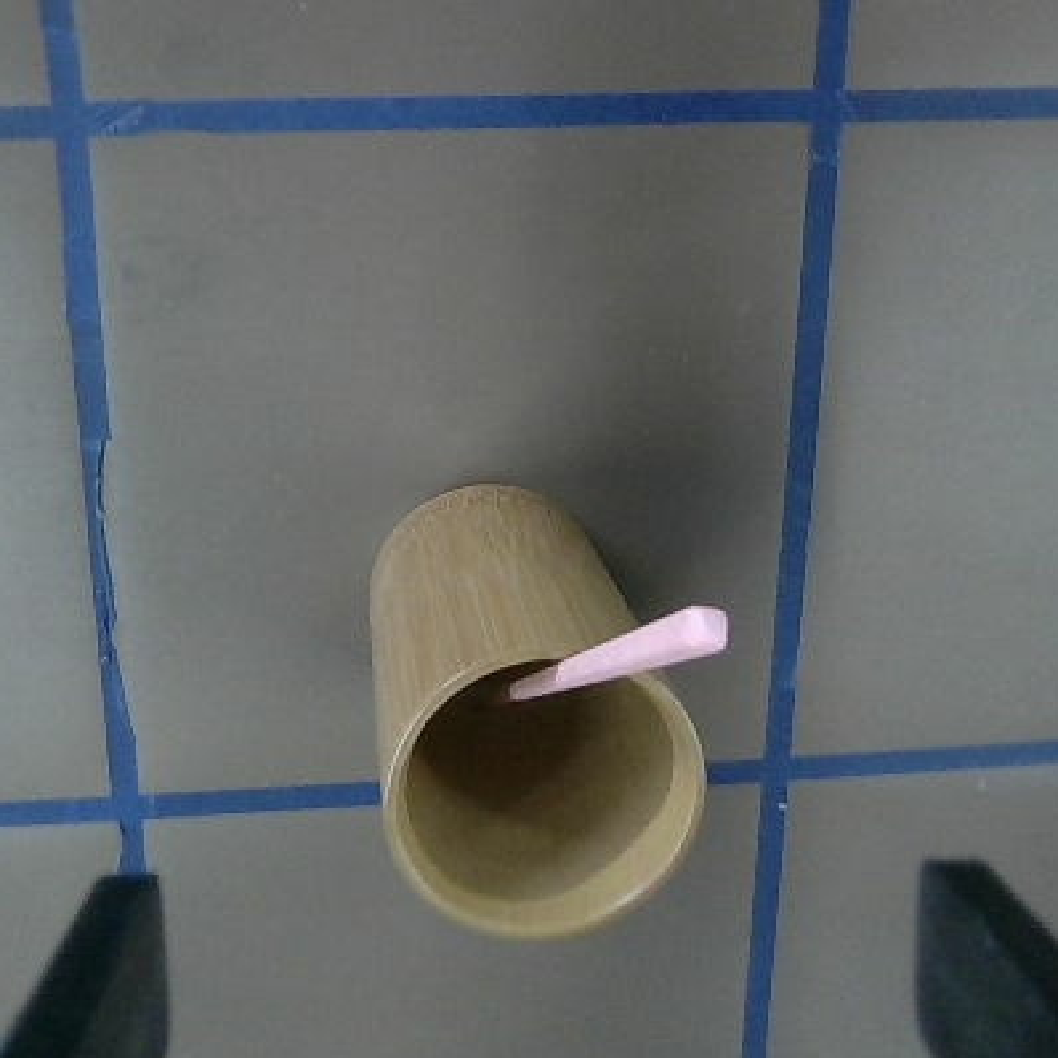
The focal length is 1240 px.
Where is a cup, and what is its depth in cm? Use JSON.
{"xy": [538, 817], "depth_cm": 36.0}
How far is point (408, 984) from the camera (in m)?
0.475
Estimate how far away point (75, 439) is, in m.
0.403
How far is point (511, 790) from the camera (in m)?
0.371
